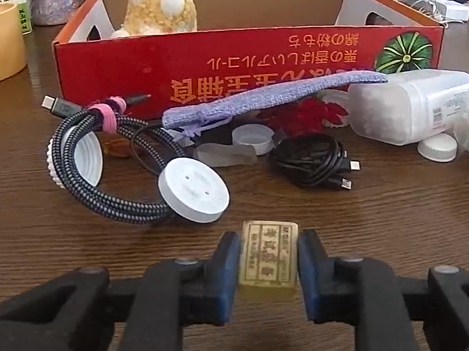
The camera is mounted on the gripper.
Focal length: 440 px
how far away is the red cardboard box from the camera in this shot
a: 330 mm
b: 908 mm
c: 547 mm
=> a
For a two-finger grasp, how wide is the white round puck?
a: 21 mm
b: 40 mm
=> b
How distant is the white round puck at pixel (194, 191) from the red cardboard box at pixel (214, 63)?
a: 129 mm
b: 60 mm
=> a
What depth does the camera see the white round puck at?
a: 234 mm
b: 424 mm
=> a
